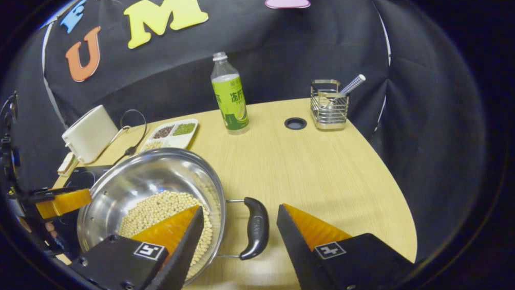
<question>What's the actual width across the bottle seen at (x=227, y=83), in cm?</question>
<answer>5.9 cm</answer>
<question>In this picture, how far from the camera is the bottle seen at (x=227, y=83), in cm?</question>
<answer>31.6 cm</answer>
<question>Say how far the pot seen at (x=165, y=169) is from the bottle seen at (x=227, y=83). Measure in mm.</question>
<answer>223 mm</answer>
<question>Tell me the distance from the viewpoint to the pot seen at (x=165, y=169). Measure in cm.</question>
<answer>26.1 cm</answer>
